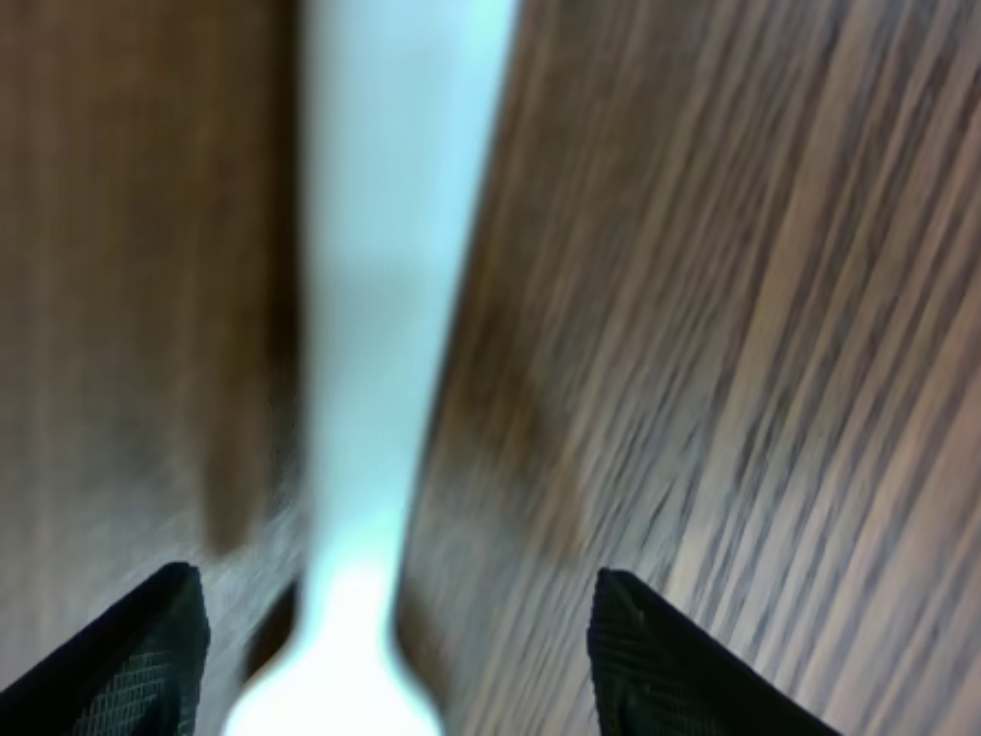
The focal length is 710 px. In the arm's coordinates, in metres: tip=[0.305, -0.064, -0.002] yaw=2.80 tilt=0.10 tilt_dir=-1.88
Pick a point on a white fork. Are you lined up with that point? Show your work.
White fork: pixel (411, 3)
Going straight down, the gripper lands at: (396, 560)
Error right in the picture ≈ 0.001 m
Error up in the picture ≈ 0.074 m
Picture right, in the arm's axes = (cos(yaw), sin(yaw)) = (cos(2.80), sin(2.80)) = (-0.942, 0.335)
Picture up, in the arm's axes = (-sin(yaw), cos(yaw)) = (-0.335, -0.942)
Move = error right × picture right + error up × picture up = 0.001 × (-0.942, 0.335) + 0.074 × (-0.335, -0.942) = (-0.026, -0.069) m
Target = tip + move = (0.305, -0.064) + (-0.026, -0.069) = (0.279, -0.133) m
Distance to move = √((-0.026)² + (-0.069)²) = 0.074 m
Lined up (within 0.02 m)? 0.074 ≥ 0.02, so no
